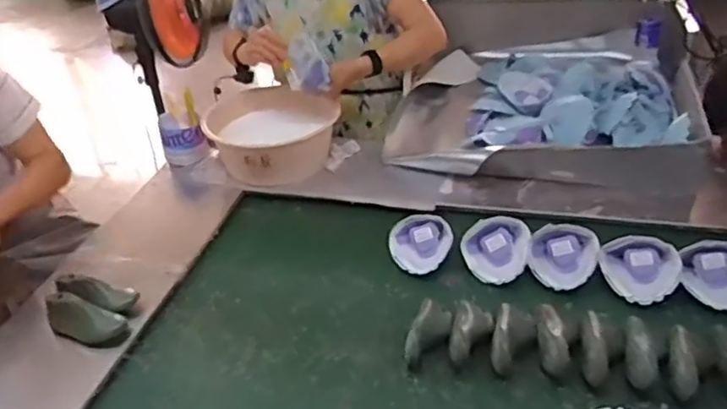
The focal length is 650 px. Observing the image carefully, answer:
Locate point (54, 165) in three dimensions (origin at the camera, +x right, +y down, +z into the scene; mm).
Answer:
(-649, -83, 1366)

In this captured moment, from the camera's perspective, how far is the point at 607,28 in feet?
5.896

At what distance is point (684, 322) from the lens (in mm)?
1027

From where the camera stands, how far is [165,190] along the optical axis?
4.901 feet

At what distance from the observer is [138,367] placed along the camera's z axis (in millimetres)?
1044

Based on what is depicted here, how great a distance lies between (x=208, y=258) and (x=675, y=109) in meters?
1.089

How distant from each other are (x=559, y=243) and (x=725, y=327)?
291 millimetres

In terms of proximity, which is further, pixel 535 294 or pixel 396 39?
pixel 396 39

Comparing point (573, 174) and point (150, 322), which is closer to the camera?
point (150, 322)

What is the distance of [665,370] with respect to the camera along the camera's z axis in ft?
3.087

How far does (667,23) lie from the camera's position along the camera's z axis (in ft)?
5.452

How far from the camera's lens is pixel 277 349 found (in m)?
1.067

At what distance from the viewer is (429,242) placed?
121.8 centimetres

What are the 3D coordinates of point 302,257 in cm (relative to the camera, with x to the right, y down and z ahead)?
(-11.8, 10.2, 125.7)

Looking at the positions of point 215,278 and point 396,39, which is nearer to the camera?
point 215,278

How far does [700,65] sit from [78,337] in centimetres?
140.3

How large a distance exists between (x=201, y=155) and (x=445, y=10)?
1.042 meters

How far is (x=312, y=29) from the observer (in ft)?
5.116

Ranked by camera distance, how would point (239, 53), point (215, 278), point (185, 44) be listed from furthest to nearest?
1. point (185, 44)
2. point (239, 53)
3. point (215, 278)

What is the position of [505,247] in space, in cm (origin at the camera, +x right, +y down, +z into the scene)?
(25.8, 7.7, 117.9)

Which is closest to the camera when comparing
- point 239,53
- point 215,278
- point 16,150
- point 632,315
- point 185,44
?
point 632,315

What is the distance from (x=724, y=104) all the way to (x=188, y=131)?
122.6 centimetres

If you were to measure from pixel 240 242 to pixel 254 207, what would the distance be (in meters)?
0.118
